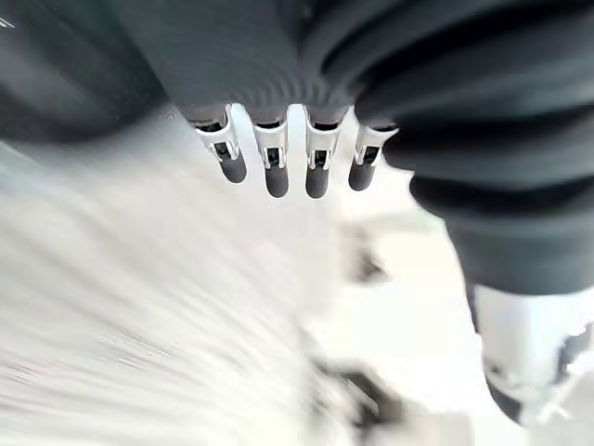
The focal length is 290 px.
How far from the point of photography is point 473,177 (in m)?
0.068

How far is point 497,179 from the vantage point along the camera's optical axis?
2.57 inches

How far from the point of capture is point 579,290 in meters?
0.146

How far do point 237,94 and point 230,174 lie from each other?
162mm

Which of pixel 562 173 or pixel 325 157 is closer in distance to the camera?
pixel 562 173

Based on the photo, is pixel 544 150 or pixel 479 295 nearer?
pixel 544 150

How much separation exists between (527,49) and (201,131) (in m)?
0.098

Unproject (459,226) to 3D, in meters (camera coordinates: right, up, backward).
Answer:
(0.047, 0.004, -0.087)

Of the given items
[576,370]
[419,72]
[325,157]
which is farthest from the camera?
[576,370]

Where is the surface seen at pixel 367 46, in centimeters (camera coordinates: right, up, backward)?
(1.1, 3.4, -5.1)

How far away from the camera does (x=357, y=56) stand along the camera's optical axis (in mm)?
53

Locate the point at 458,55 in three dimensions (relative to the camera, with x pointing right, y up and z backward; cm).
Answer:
(2.6, 3.1, -4.8)

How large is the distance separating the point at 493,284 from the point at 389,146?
68 mm

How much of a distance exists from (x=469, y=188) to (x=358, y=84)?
1.59 inches

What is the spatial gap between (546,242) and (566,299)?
0.108 metres

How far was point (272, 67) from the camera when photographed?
63 millimetres

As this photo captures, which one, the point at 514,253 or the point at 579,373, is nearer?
the point at 514,253

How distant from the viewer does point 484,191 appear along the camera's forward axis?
7.4 cm

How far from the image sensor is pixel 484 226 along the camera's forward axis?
7.9 cm

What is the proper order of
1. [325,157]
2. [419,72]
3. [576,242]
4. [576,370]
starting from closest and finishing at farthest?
[419,72], [576,242], [325,157], [576,370]

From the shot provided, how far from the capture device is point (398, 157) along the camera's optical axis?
78 mm

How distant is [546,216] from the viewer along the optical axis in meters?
0.069
